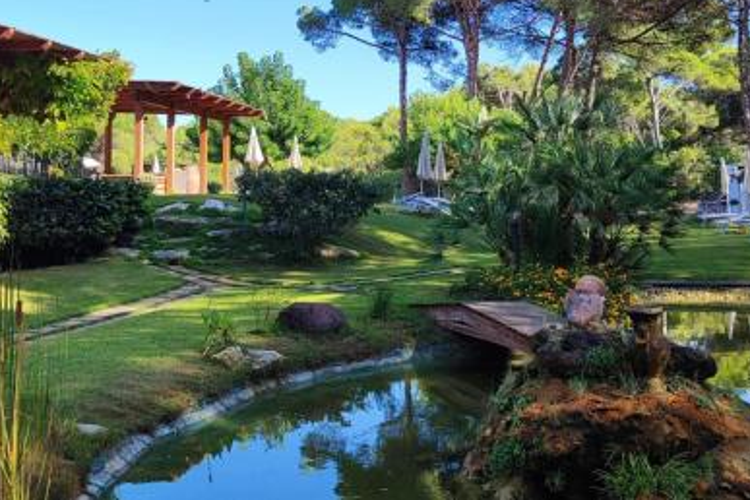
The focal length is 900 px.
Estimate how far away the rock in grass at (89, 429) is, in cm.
567.6
